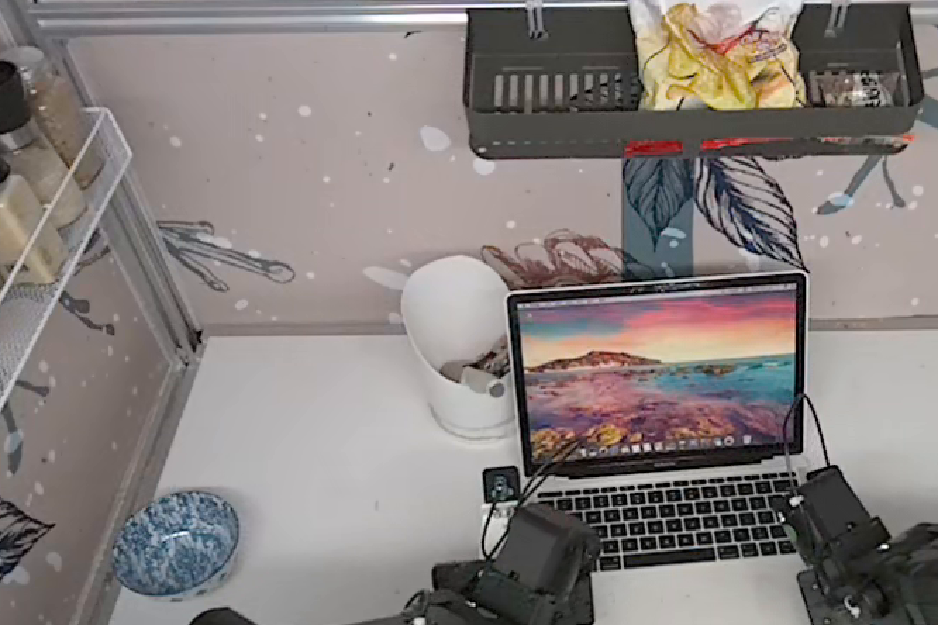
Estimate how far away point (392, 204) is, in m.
1.148
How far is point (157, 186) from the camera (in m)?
1.117
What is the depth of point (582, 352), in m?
1.035
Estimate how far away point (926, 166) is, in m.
1.147
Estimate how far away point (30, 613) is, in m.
0.980
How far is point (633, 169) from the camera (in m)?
1.141
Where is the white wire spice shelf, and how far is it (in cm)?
(0, 175), 76.1 cm
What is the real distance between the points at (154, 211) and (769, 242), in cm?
70.6
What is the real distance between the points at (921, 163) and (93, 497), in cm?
99.4
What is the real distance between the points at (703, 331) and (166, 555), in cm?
58.1
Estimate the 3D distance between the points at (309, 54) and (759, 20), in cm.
45.9
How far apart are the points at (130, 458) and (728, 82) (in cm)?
79.8
